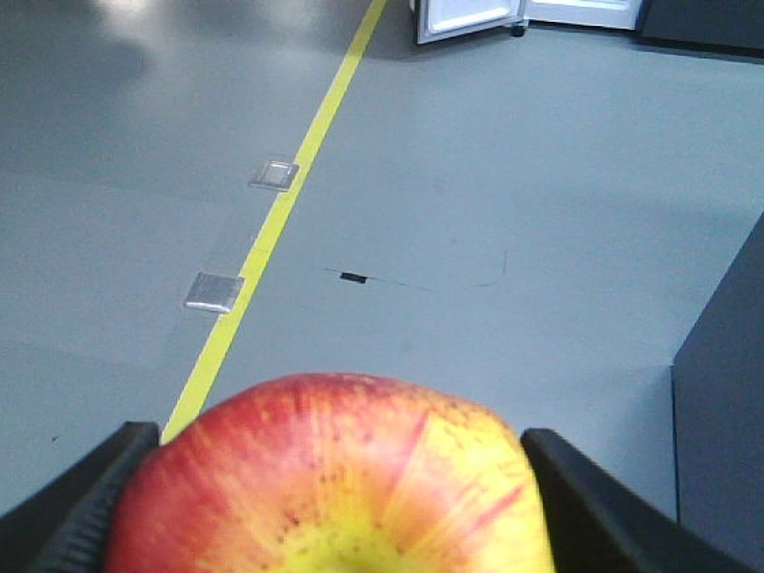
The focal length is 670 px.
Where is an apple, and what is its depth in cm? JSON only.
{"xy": [333, 512], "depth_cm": 9.6}
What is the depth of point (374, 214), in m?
1.775
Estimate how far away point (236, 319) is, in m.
1.570
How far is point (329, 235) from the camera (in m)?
1.734
